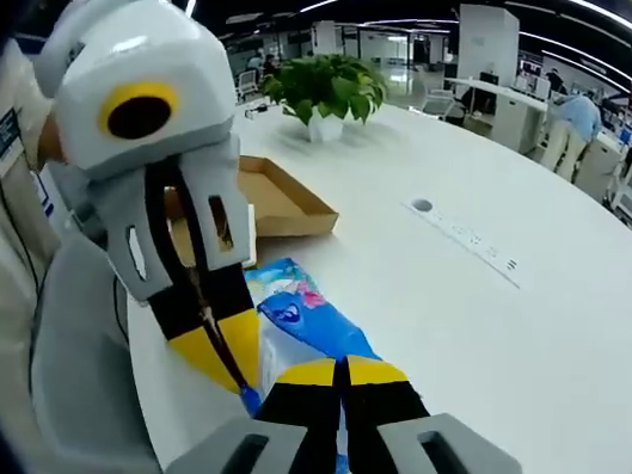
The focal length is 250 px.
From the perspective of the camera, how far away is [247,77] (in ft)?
14.691

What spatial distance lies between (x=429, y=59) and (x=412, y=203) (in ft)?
19.361

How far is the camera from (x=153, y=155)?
86 millimetres

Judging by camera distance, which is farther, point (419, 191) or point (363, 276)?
point (419, 191)

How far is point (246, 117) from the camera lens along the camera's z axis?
47.59 inches

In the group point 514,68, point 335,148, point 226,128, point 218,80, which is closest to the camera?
point 218,80

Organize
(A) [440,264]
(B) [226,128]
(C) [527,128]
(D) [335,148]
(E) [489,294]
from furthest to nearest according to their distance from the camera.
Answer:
(C) [527,128]
(D) [335,148]
(A) [440,264]
(E) [489,294]
(B) [226,128]

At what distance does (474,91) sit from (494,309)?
166.95 inches

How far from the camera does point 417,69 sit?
4.354 metres

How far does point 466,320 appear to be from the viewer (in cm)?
27.6

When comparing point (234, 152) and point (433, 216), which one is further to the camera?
point (433, 216)

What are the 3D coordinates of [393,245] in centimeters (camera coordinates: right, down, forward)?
(12.6, 1.3, 39.7)

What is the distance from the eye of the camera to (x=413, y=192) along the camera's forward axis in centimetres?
50.2

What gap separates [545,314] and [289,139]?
0.860m

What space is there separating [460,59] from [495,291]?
18.749 ft

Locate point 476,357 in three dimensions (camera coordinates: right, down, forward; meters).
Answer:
(0.192, 0.148, 0.236)

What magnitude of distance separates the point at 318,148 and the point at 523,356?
2.351 ft

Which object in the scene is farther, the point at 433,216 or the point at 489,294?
the point at 433,216

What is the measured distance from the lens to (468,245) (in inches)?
14.66

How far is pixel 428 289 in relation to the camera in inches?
12.74

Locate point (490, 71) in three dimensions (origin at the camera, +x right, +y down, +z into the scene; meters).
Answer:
(3.266, -3.339, 3.216)

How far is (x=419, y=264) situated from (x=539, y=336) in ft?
0.730

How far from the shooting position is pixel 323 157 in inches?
26.79
